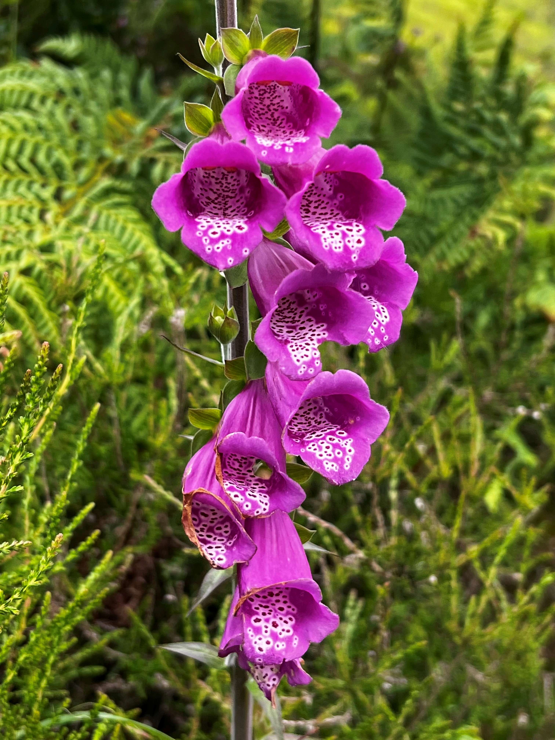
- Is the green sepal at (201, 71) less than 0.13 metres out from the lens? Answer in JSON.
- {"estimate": false}
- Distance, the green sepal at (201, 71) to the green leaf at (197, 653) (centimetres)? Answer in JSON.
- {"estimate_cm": 18.6}
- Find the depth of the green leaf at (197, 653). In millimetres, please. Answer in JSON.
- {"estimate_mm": 326}
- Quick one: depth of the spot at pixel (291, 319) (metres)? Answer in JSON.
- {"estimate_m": 0.282}
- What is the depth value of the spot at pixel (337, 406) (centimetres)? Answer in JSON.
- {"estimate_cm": 29.3}
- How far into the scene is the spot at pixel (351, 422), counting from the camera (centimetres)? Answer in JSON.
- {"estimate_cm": 28.7}
